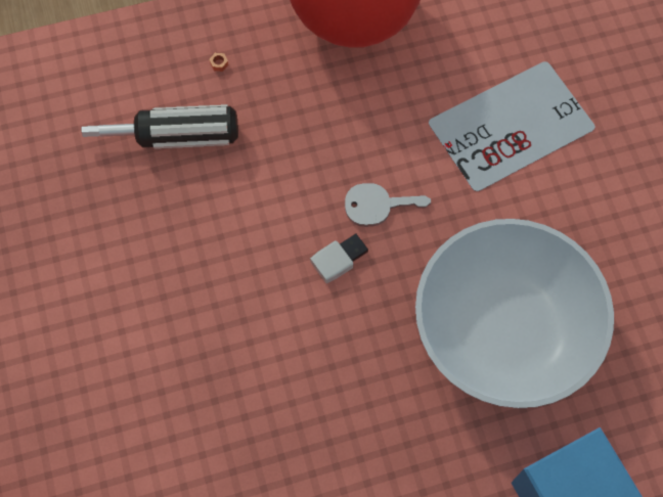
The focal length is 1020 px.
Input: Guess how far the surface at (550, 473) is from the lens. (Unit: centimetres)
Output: 49
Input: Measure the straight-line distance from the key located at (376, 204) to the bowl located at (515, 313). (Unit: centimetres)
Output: 10
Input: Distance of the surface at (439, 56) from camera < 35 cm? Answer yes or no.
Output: no
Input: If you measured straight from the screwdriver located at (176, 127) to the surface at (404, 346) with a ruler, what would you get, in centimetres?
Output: 18
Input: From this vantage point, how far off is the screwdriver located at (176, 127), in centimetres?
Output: 58
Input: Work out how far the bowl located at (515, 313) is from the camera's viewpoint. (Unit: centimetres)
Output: 56
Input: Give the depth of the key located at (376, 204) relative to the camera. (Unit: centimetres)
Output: 58
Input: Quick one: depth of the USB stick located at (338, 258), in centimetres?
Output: 57
